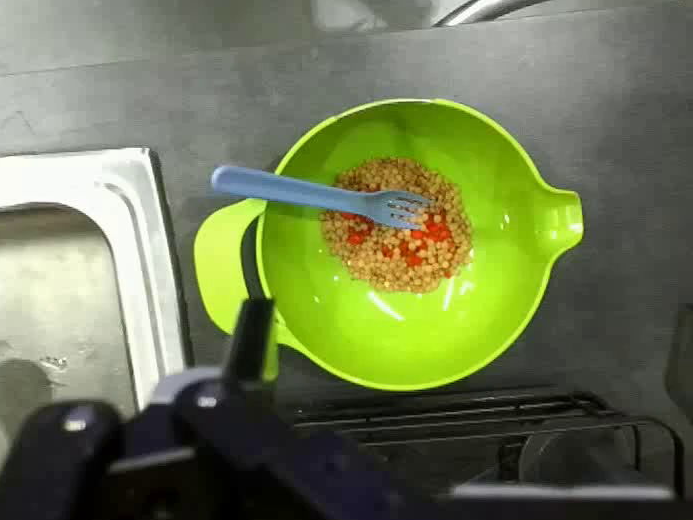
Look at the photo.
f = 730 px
1. In terms of depth, which comes first from the camera: the blue fork located at (332,195) or the table located at (631,84)?
The blue fork
2. The spot at pixel (645,258) — depth (millimetres)?
561 millimetres
3. quick q: the green bowl located at (401,339) under 1000 millimetres from the cam? Return a boolean.
True
4. depth from camera for the spot at pixel (476,71)
Measure in millimetres.
531 millimetres
5. What's the z-distance of the spot at pixel (523,200) from the camera (millimetres)?
486 millimetres
6. Estimate depth: the spot at pixel (141,347). Measure in millimetres.
538 millimetres
7. What's the camera's distance to the spot at pixel (208,167) (millimetres)?
529 millimetres
